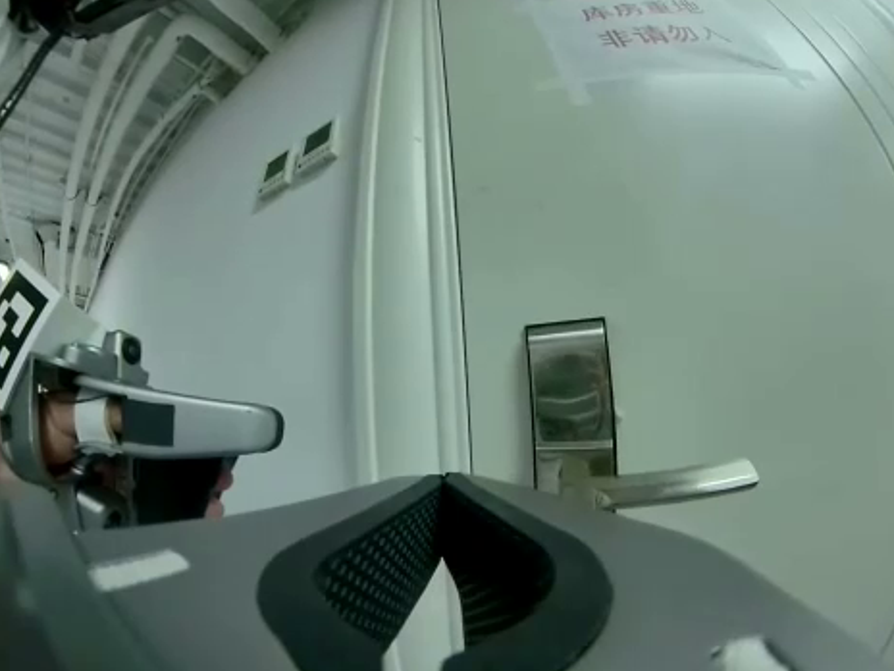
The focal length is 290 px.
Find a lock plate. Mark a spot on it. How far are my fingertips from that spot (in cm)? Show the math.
Where the fingertips would meet: pixel (426, 470), depth ≈ 10.7 cm
Lock plate: pixel (571, 394), depth ≈ 22.7 cm
Ahead = object depth − fingertip depth = 22.7 − 10.7 = 12.0 cm
Right of the fingertips ≈ 11.2 cm
Down from the fingertips ≈ -0.3 cm
Total distance = √(ahead² + right² + down²) = √(12.0² + 11.2² + (-0.3)²) = 16.4 cm
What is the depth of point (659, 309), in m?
0.213
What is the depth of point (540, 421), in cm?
23.5
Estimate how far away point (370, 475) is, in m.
0.272
